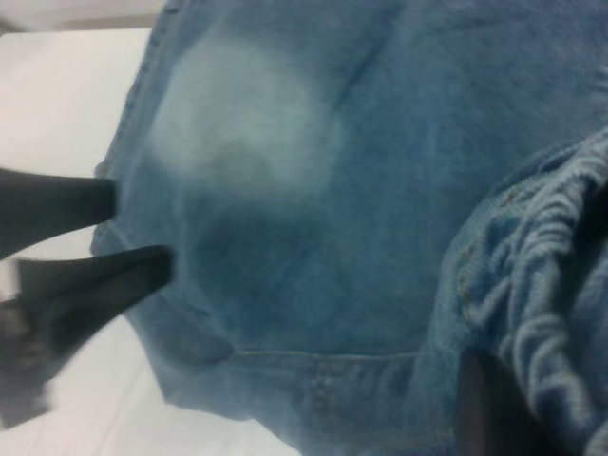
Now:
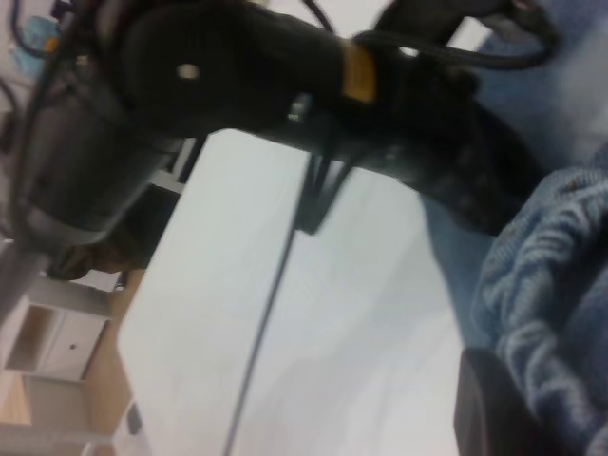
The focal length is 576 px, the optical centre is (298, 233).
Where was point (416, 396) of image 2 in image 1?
[119, 439]
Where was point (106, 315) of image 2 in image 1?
out of view
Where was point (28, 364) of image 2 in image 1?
out of view
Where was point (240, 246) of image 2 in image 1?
out of view
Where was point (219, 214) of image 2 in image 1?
out of view
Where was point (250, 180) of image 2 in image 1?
out of view
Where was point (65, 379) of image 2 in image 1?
out of view
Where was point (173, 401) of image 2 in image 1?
out of view
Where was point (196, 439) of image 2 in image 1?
out of view
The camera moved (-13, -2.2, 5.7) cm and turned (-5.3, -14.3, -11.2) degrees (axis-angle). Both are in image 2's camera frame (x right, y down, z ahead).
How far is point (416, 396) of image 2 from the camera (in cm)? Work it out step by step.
In image 1: (119, 439)
Lens distortion: small
With the camera's turn undone = (119, 439) rotated by (5.3, 14.3, 11.2) degrees = (242, 350)
Shift in x = 242 − 416 = -174 px
Pixels from centre = 242 − 298 = -56 px
Depth = (focal length × move right − pixels from centre × move ahead) ÷ shift = (576 × (-13) − (-56) × 5.7) ÷ (-174) = (-7488 − (-319.2)) ÷ (-174) = -7168.8 ÷ (-174) = 41.2 cm
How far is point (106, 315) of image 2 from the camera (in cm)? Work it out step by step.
In image 1: out of view, so can't triangulate
Depth ≈ 392.5 cm
